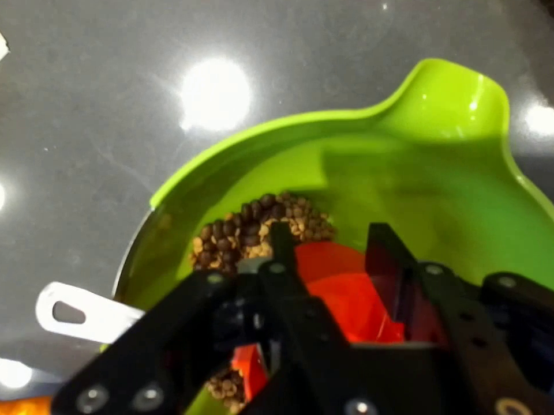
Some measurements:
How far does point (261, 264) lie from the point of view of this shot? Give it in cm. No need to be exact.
13 cm
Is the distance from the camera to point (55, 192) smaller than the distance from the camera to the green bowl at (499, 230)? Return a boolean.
False
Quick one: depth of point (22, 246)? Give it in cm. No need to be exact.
26 cm
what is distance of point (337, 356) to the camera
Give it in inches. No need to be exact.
3 in
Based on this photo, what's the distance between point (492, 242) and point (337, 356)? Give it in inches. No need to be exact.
5 in
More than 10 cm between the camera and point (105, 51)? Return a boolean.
True
